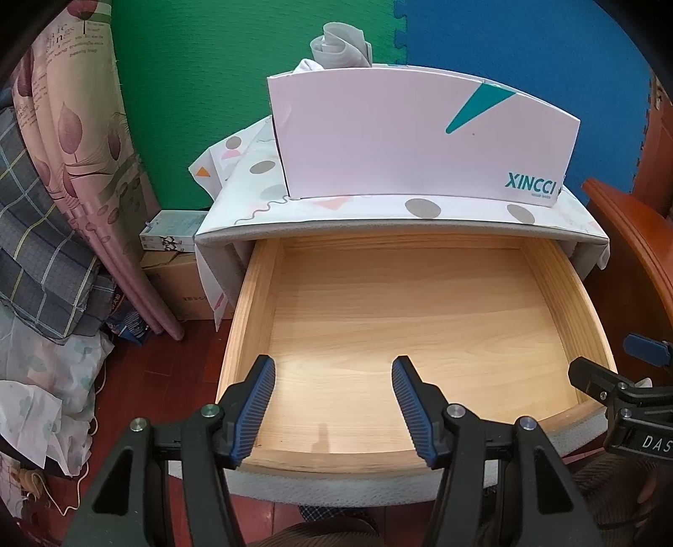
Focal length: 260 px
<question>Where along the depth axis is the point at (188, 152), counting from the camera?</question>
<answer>Roughly 50.0 cm.</answer>
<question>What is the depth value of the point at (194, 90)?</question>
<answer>Roughly 38.6 cm.</answer>
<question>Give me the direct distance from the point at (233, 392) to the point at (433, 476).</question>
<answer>Roughly 11.4 cm.</answer>
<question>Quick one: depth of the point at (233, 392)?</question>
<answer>Roughly 8.5 cm.</answer>
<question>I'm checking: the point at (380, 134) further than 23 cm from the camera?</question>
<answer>No.</answer>
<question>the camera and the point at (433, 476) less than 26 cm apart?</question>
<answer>Yes.</answer>
